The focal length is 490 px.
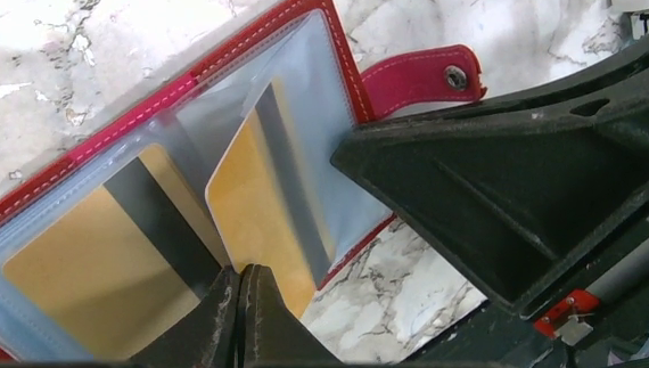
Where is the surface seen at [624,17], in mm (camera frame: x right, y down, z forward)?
(170, -94, 306)

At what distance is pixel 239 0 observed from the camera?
0.164m

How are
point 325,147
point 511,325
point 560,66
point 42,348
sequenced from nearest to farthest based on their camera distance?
1. point 42,348
2. point 325,147
3. point 560,66
4. point 511,325

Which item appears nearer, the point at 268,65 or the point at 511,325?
the point at 268,65

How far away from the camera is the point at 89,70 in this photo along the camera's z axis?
0.140 metres

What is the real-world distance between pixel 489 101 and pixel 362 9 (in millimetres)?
59

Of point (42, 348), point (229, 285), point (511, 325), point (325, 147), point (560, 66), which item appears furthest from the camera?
point (511, 325)

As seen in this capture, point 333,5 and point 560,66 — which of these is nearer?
point 333,5

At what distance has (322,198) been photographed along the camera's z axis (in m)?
0.185

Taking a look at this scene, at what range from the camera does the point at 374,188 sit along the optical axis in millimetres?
180

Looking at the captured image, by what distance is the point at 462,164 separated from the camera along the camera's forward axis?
16.4cm

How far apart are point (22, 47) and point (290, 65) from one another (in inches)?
3.13

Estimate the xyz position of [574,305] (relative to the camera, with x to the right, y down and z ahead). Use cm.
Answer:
(7.5, 3.7, 15.4)

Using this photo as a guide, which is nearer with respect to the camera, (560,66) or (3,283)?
(3,283)

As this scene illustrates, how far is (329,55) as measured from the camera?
0.179 m

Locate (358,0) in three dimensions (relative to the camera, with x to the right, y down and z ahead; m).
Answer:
(0.012, -0.069, 0.193)

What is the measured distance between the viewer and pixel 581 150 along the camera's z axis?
147 mm

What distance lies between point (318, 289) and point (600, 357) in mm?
257

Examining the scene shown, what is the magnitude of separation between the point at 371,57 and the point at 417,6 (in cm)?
3.1

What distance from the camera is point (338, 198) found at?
0.194 m

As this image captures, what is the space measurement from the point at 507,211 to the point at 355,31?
8.8 centimetres

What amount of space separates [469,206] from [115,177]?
0.114m

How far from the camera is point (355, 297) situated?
8.75 inches
